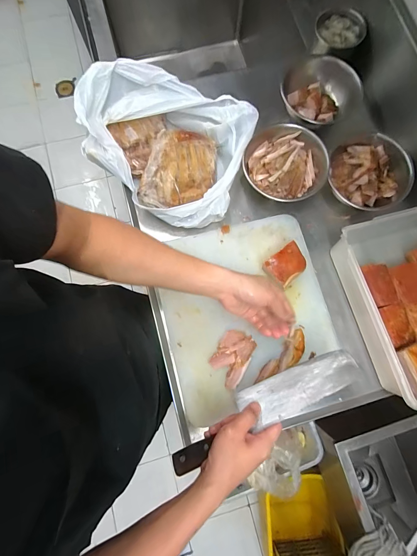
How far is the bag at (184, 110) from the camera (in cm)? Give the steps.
Endpoints: (73, 99), (240, 165)
Real size ~ 38.7 cm
Size in pixels = sqrt((240 - 73)**2 + (165 - 99)**2) = 180 px
Focal length ~ 280 px
Distance from the camera = focal length * real size / size in pixels = 280 * 38.7 / 180 = 60.2 cm
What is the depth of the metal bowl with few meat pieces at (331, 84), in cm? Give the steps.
Endpoints: (280, 92), (363, 92)
Real size ~ 20.1 cm
Size in pixels = 363 - 280 = 83 px
Distance from the camera = focal length * real size / size in pixels = 280 * 20.1 / 83 = 67.8 cm
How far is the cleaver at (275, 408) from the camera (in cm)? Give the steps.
Endpoints: (171, 457), (355, 361)
Real size ~ 33.4 cm
Size in pixels = sqrt((355 - 171)**2 + (457 - 361)**2) = 208 px
Distance from the camera = focal length * real size / size in pixels = 280 * 33.4 / 208 = 45.0 cm
